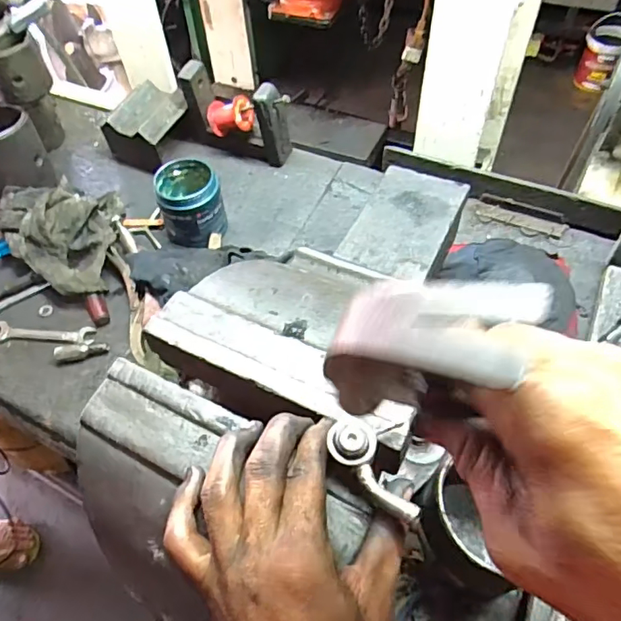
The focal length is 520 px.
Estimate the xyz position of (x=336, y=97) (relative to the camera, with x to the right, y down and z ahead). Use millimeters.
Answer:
(118, -1001, 2430)

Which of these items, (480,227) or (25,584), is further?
(25,584)

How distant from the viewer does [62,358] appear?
0.67m

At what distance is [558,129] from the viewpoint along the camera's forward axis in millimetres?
2115

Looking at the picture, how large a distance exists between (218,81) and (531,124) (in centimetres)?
139.6

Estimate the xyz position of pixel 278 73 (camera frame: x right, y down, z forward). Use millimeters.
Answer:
(-158, -1170, 2538)

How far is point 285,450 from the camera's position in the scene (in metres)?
0.29

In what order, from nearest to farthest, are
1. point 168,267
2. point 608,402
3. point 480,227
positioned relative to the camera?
point 608,402 < point 168,267 < point 480,227

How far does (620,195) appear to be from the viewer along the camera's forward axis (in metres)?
0.91

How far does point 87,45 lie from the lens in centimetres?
206.7

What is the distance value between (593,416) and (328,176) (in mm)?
753

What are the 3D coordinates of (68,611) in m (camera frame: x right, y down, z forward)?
(-0.573, 0.709, 1.239)

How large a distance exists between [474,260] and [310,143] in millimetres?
551

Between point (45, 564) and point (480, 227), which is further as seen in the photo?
point (45, 564)

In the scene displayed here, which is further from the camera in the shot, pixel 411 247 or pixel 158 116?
pixel 158 116

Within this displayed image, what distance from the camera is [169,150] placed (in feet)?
2.97

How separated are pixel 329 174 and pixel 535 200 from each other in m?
0.31

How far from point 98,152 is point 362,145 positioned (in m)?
0.54

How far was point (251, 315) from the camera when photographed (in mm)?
387

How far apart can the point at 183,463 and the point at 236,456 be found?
1.78 inches

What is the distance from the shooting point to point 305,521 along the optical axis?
0.859ft

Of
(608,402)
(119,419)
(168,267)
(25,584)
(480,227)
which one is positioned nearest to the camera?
(608,402)

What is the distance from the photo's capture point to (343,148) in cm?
112.9
